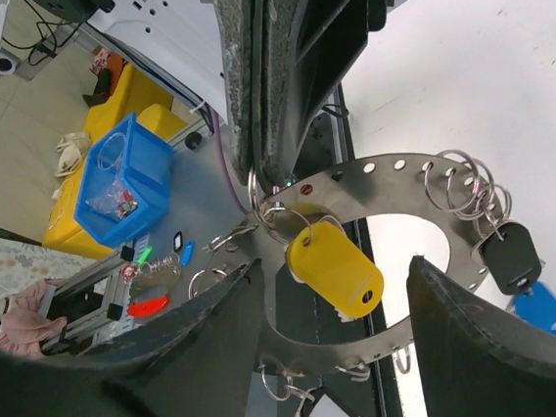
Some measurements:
Sideways move to line up with the yellow key, please.
0.003 m to the left.
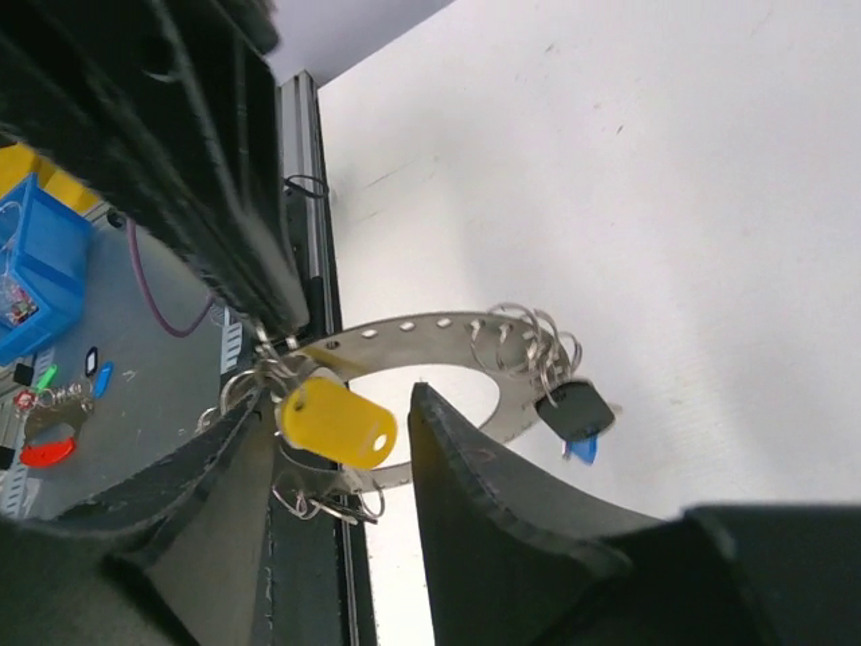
Sideways move to line up with the yellow key, please.
0.002 m to the left.
